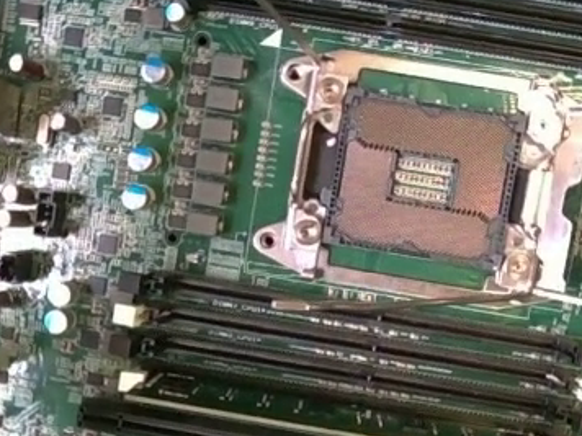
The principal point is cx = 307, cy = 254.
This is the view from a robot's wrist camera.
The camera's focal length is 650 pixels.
Q1. Provide the 3D position vector of the processor socket in the camera's frame, axes x right, y down, z forward, in cm.
A1. (3.9, -2.7, 21.4)

Q2. Give the 3D coordinates of the ram relative to the camera origin, in cm, with the axis convention x right, y down, z forward.
A2. (1.7, 5.0, 21.0)

